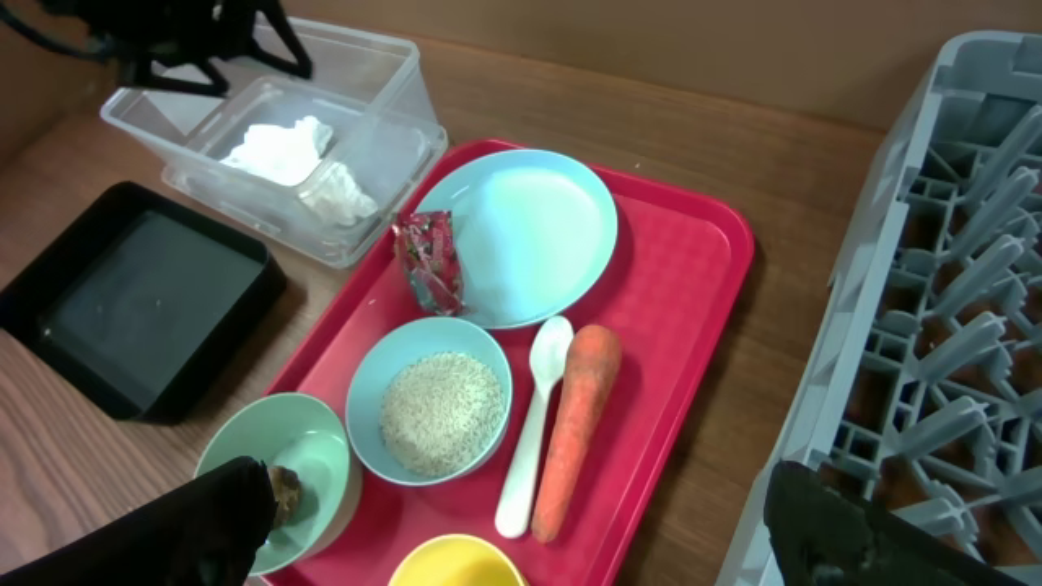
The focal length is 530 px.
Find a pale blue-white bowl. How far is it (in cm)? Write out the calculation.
Position in the image: (429, 336)
Opposite edges: (429, 318), (429, 484)
Size in pixels = 484 - 318 = 166 px
Actual size: about 11.7 cm
Distance = focal length * actual size / size in pixels = 530 * 11.7 / 166 = 37.4 cm
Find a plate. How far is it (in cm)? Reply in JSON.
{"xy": [529, 202], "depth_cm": 48.1}
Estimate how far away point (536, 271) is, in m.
0.444
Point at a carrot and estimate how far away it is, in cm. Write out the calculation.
Position in the image: (595, 350)
Opposite edges: (534, 536), (604, 328)
Size in pixels = sqrt((604 - 534)^2 + (536 - 328)^2) = 219 px
Actual size: about 14.4 cm
Distance = focal length * actual size / size in pixels = 530 * 14.4 / 219 = 34.8 cm
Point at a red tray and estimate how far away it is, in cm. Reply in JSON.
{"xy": [663, 293], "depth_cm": 41.1}
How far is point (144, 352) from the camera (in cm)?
49.3
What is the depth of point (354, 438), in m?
0.357
